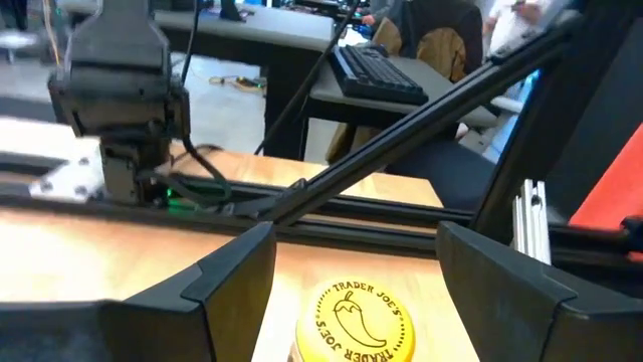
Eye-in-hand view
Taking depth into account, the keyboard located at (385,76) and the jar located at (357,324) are 56.3 cm apart.
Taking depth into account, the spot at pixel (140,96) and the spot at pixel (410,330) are 25.1 cm apart.
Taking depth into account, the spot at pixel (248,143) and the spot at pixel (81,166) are 176.4 cm apart.
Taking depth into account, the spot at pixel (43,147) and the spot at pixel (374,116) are 48.3 cm apart.
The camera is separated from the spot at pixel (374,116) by 59.0 cm.
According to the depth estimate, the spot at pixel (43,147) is 39.4 cm from the camera.
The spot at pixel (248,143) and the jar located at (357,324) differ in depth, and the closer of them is the jar located at (357,324).
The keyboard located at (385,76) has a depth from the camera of 61.7 cm.
